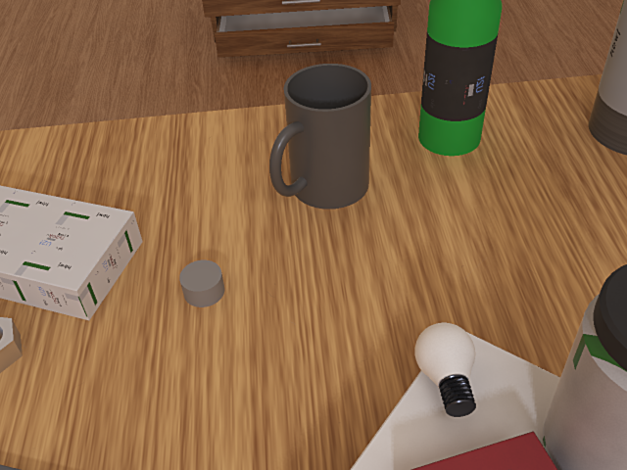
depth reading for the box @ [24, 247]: 54.6 cm.
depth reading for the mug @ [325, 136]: 56.4 cm.
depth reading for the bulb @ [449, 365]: 38.1 cm.
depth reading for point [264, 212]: 62.0 cm.
